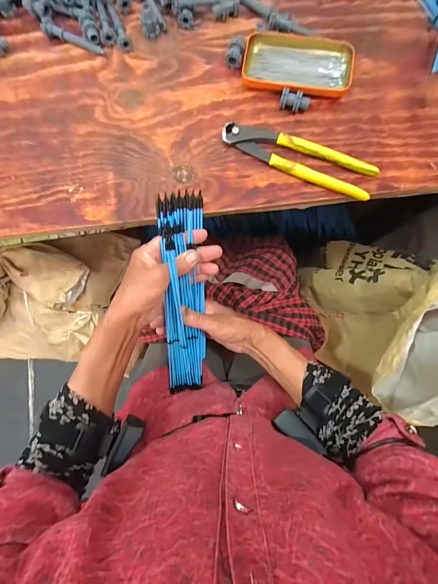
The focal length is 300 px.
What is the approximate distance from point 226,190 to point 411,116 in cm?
27.6

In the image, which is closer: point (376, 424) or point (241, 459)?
point (241, 459)

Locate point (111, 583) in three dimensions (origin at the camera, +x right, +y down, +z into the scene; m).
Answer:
(-0.061, 0.164, 0.172)

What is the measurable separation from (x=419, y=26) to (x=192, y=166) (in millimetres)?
390

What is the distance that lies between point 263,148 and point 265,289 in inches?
10.53

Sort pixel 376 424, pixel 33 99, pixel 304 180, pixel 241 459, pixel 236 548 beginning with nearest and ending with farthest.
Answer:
pixel 236 548 → pixel 241 459 → pixel 376 424 → pixel 304 180 → pixel 33 99

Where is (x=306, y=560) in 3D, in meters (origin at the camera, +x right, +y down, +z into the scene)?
(0.050, 0.152, 0.173)

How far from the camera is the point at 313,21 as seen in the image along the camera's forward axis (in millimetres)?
453

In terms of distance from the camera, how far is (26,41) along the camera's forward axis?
1.522 ft

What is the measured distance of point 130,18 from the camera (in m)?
0.457

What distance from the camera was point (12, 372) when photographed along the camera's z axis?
114.3 centimetres

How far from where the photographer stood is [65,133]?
427 mm

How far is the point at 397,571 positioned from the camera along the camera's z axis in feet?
0.607

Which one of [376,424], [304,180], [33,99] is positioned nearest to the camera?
[376,424]

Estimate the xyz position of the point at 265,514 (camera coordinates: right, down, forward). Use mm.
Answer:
(32, 156, 213)

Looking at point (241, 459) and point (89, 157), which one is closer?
point (241, 459)

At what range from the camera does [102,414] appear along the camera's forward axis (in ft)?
1.183

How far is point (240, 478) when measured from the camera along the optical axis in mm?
248

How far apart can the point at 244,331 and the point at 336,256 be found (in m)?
0.572

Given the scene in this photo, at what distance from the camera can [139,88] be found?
1.428 ft

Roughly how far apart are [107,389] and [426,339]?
60.9 centimetres

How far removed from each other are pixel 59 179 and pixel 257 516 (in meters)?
0.445
